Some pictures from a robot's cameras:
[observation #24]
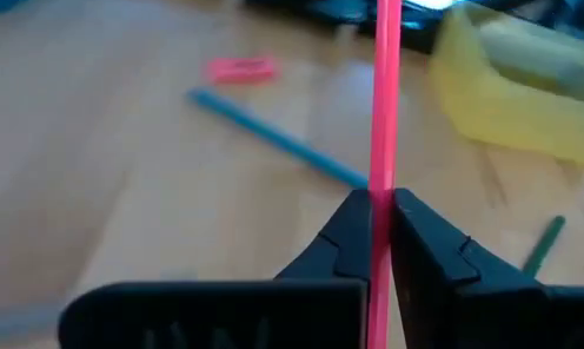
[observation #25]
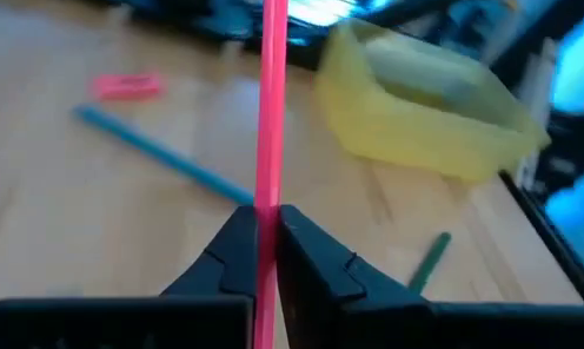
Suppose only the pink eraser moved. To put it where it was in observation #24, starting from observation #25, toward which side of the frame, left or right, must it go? right
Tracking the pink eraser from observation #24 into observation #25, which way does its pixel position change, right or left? left
